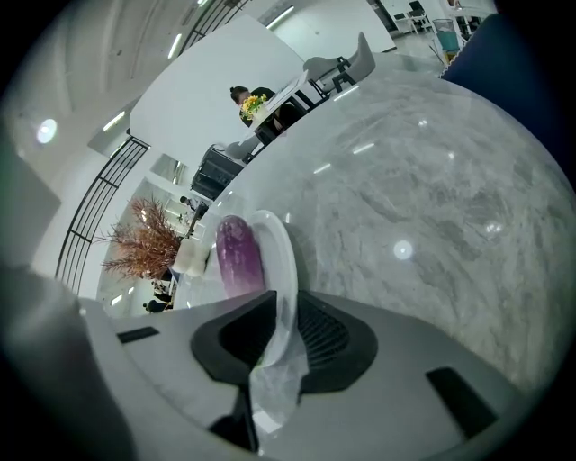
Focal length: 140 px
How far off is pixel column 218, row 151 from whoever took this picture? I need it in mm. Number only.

2637

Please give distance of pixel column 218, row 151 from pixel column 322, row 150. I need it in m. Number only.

3.362

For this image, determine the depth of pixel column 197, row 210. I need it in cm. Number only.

282.3

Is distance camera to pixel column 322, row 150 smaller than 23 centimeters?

Yes.

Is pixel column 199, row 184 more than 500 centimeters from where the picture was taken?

No.

